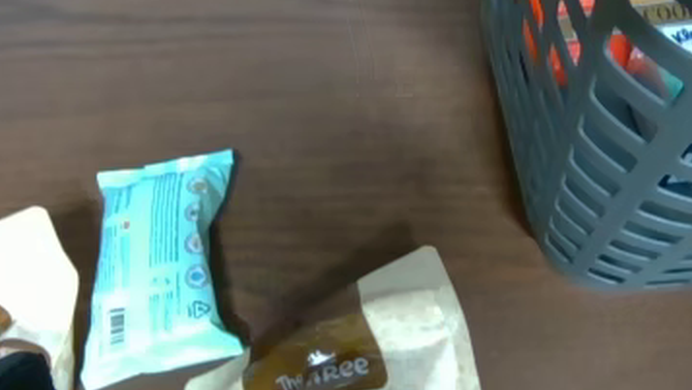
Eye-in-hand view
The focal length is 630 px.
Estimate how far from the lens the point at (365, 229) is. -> Somewhere near 38.2 cm.
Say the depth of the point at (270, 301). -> Estimated at 36.5 cm.
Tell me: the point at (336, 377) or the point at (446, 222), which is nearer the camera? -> The point at (336, 377) is nearer.
